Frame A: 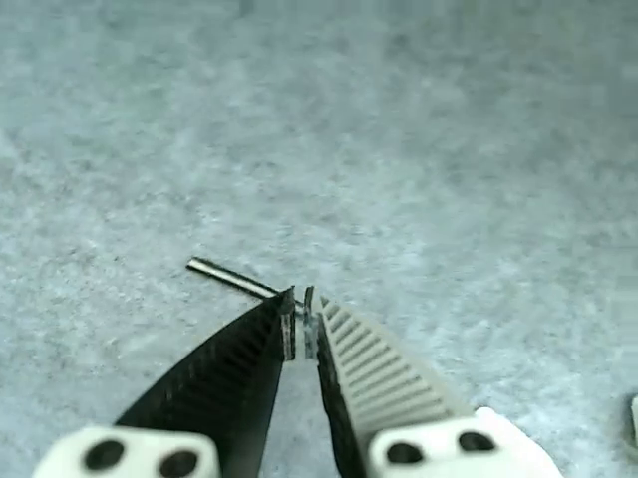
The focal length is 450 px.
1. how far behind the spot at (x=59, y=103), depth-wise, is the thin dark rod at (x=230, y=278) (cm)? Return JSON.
{"value_cm": 2.5}
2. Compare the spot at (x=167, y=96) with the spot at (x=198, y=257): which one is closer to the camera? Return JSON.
{"value": "spot at (x=167, y=96)"}
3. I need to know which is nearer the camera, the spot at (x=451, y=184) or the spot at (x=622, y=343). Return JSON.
{"value": "spot at (x=451, y=184)"}
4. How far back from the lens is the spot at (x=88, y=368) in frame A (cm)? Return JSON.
{"value_cm": 18.1}
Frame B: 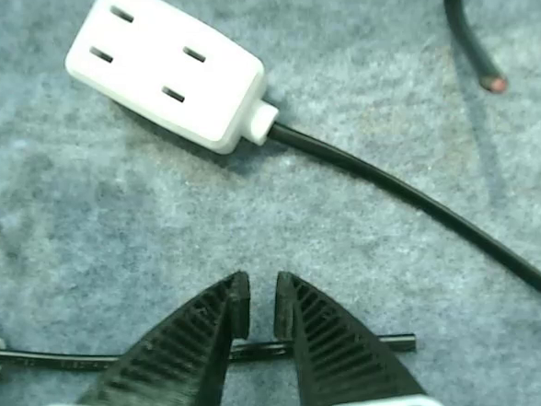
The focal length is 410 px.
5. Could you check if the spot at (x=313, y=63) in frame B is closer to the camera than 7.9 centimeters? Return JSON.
{"value": false}
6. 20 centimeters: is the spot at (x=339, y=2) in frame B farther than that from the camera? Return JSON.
{"value": false}
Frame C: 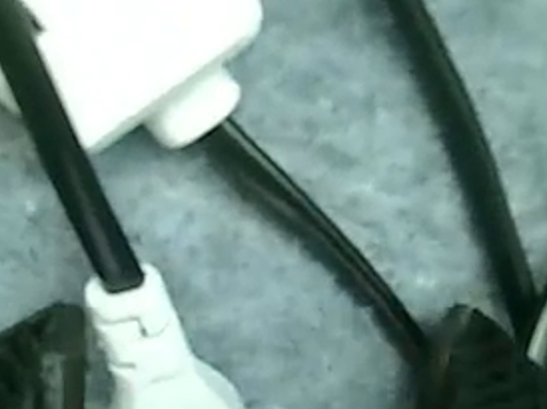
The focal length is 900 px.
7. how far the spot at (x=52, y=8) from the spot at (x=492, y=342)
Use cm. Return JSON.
{"value_cm": 6.7}
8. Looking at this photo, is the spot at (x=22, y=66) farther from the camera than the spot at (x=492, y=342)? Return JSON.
{"value": false}
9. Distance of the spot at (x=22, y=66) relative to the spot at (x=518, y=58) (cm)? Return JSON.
{"value_cm": 6.5}
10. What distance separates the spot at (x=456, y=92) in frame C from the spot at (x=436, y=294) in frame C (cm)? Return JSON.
{"value_cm": 3.0}
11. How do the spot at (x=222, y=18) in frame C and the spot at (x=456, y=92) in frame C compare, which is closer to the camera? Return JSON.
{"value": "spot at (x=222, y=18) in frame C"}
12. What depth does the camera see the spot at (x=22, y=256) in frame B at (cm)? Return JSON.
{"value_cm": 13.9}
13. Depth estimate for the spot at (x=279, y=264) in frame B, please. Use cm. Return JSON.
{"value_cm": 12.9}
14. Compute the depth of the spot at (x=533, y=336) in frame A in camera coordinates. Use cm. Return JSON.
{"value_cm": 18.0}
